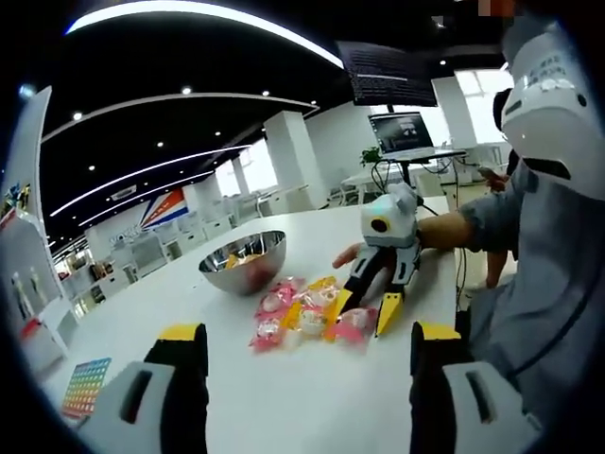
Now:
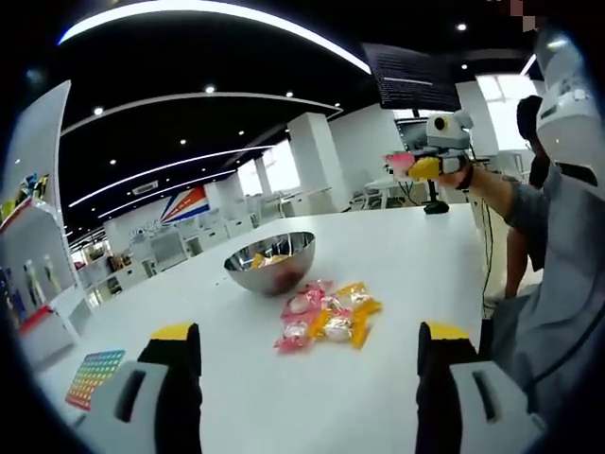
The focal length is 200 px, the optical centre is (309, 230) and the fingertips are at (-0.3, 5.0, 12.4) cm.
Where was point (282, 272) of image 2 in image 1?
[254, 272]
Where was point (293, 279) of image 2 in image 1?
[265, 278]
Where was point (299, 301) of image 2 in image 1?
[271, 299]
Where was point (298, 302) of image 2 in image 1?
[270, 300]
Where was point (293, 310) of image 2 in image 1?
[266, 308]
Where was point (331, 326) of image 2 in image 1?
[303, 323]
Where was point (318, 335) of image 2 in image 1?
[290, 332]
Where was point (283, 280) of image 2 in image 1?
[255, 279]
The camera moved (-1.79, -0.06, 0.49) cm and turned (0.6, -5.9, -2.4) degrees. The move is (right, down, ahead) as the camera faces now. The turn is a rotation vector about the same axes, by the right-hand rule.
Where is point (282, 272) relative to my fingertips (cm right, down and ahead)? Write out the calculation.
Match in image 1: (254, 272)
Lens distortion: small
Without the rotation = (254, 272) rotated by (-0.6, 5.9, 2.4) degrees = (274, 271)
Disparity in x = 274 - 282 = -8 px, too small to triangulate
Depth: about 33.5 cm
Right of the camera: about -4.7 cm
Down from the camera: about 7.2 cm
From the fingertips = (right, down, depth) - fingertips = (-4.7, 7.2, 33.5) - (-0.3, 5.0, 12.4) = (-4.4, 2.2, 21.1) cm
Would the fingertips close on that exact spot? no
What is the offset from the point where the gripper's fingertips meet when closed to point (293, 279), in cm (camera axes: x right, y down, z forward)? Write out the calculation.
Match in image 1: (265, 278)
Lens distortion: small
Without the rotation = (265, 278) rotated by (-0.6, 5.9, 2.4) degrees = (284, 278)
Disparity in x = 284 - 293 = -9 px, too small to triangulate
Depth: about 36.0 cm
Right of the camera: about -3.0 cm
Down from the camera: about 9.0 cm
From the fingertips = (right, down, depth) - fingertips = (-3.0, 9.0, 36.0) - (-0.3, 5.0, 12.4) = (-2.7, 4.0, 23.6) cm
Would the fingertips close on that exact spot? no
